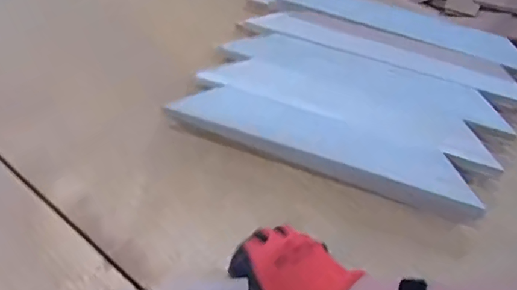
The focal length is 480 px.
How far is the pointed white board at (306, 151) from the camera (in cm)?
57.6
